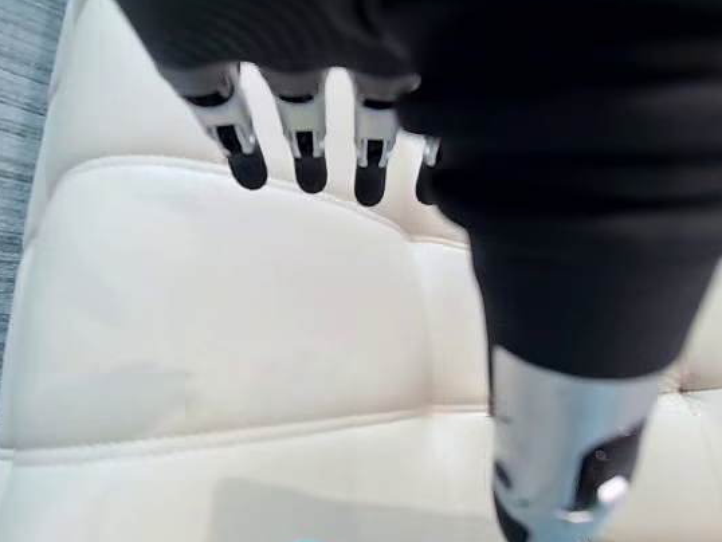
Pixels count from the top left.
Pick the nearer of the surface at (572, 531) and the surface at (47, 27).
the surface at (572, 531)

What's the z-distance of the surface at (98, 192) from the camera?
~26.6 centimetres

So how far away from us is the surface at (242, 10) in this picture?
~6.3 centimetres

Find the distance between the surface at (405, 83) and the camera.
~7.0 centimetres

